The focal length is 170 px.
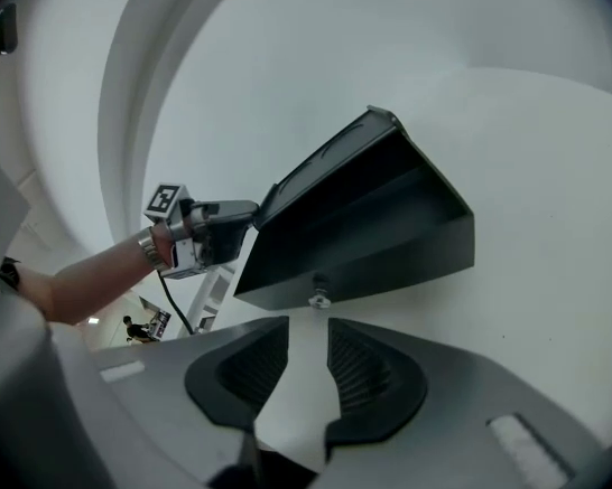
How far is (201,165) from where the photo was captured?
0.539 metres

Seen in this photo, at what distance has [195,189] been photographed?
0.627 meters

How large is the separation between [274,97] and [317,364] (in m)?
0.572

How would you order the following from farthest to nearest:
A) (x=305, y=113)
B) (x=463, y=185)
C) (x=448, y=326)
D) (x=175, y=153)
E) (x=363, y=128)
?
1. (x=175, y=153)
2. (x=305, y=113)
3. (x=363, y=128)
4. (x=463, y=185)
5. (x=448, y=326)

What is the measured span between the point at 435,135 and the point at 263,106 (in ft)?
1.401

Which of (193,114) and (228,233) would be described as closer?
(228,233)

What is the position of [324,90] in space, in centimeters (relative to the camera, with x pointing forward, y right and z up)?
(33.2, 4.5, 38.9)

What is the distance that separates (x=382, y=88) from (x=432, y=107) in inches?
5.88

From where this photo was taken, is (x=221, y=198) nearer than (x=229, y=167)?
No

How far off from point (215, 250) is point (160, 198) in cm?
12.9

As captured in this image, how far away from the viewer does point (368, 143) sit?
0.517ft

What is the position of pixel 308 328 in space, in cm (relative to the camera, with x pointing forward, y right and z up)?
(20.4, 0.3, -10.7)

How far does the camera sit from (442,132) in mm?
195

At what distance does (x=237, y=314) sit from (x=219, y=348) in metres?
0.308

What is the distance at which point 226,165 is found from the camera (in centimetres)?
53.2

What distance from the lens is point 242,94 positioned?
1.177 ft

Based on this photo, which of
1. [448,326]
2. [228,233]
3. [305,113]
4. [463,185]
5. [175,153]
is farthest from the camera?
[175,153]

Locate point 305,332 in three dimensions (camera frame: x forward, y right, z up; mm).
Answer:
(203, -1, -113)

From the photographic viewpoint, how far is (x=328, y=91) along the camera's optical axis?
1.093 ft

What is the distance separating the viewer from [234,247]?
0.287 m

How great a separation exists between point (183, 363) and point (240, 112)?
1.880ft

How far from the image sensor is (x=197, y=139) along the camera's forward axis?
465 mm

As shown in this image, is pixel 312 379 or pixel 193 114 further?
pixel 193 114
